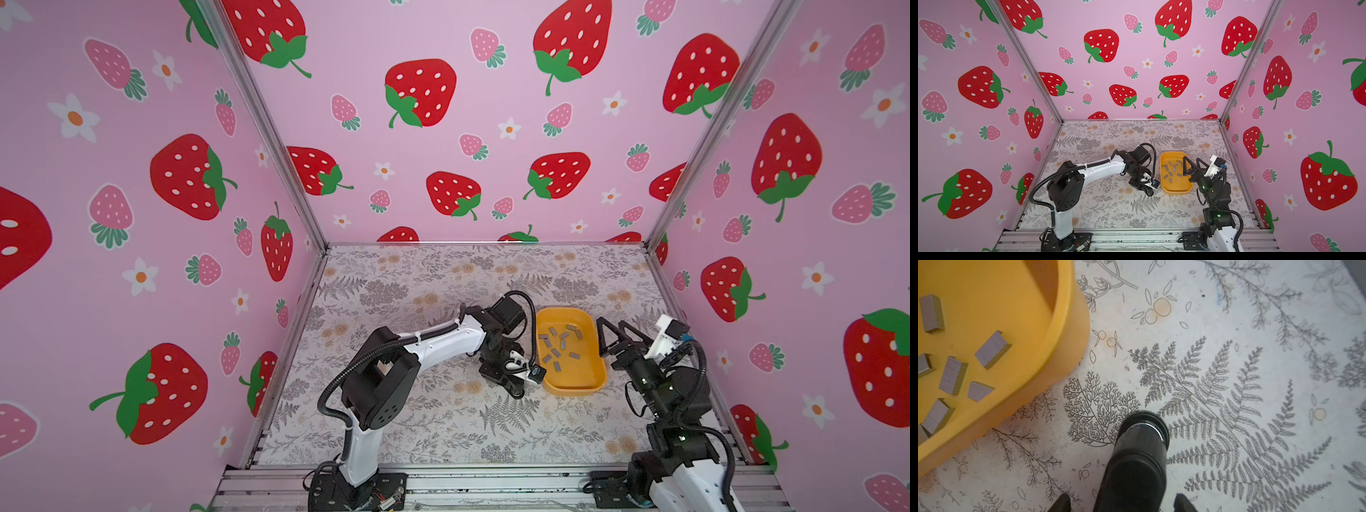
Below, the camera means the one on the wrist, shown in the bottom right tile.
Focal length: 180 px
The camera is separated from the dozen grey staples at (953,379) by 0.15 meters.
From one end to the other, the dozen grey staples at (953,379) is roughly 0.03 meters.
